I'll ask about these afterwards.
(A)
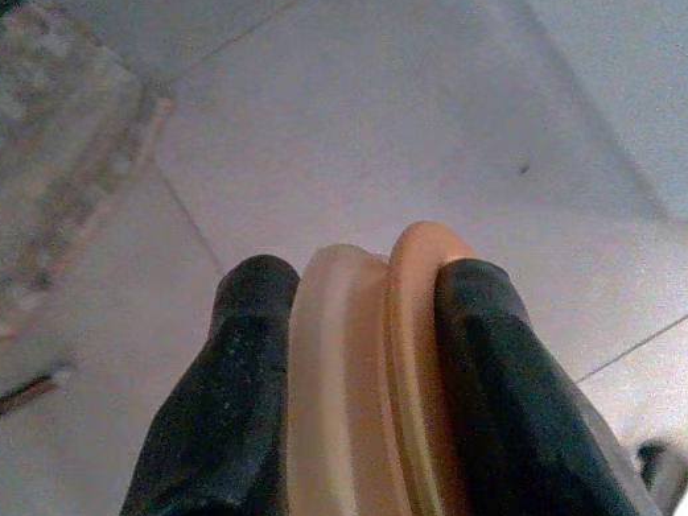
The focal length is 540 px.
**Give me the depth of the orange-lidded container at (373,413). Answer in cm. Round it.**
7 cm.

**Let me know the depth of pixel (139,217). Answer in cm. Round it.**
68 cm.

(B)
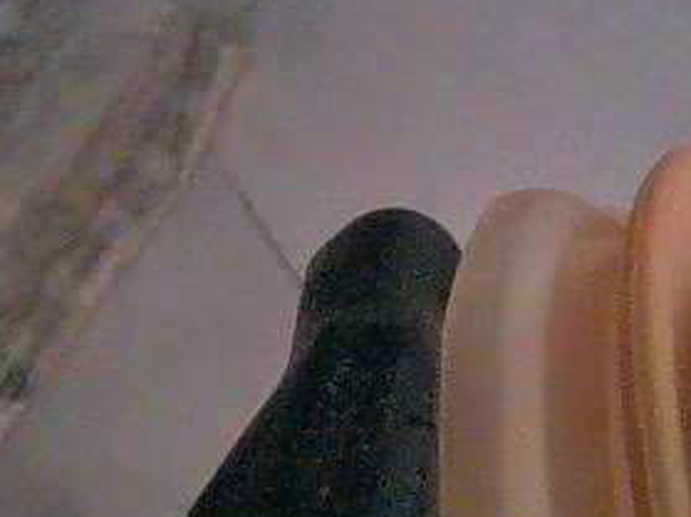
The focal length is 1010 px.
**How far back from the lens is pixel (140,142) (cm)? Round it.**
73 cm.

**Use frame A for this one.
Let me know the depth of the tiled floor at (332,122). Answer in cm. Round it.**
67 cm.

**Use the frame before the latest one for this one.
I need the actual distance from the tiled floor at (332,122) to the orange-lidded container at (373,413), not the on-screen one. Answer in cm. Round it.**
63 cm.

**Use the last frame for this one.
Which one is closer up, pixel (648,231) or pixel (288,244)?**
Pixel (648,231).

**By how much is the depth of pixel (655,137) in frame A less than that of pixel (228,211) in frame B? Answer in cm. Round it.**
13 cm.

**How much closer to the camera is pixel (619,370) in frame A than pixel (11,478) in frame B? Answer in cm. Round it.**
10 cm.

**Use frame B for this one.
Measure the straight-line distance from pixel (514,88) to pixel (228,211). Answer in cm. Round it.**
22 cm.

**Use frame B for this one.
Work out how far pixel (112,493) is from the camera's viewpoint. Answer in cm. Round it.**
74 cm.

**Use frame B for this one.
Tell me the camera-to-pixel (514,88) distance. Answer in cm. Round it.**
68 cm.

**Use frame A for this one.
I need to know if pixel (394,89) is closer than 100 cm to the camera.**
Yes.

